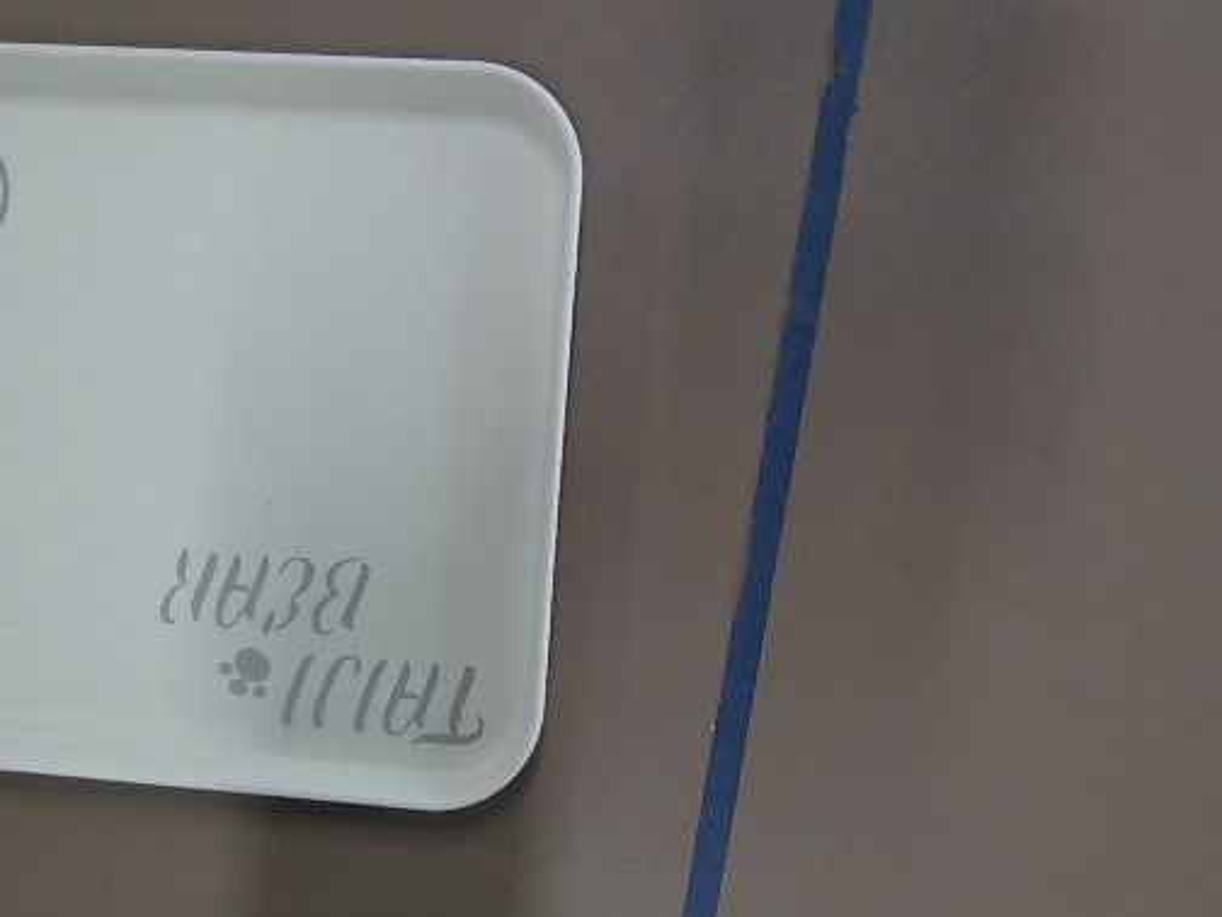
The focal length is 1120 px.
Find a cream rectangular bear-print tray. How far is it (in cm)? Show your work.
Position in the image: (200, 328)
Edges: (176, 784), (205, 54)
Size in pixels = √((205 − 176)² + (784 − 54)²) = 731 px
True size ≈ 22.5 cm
Depth = focal length × true size ÷ size in pixels = 1120 × 22.5 ÷ 731 = 34.5 cm
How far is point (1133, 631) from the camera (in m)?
0.33
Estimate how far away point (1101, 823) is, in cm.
33.6
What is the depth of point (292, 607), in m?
0.35
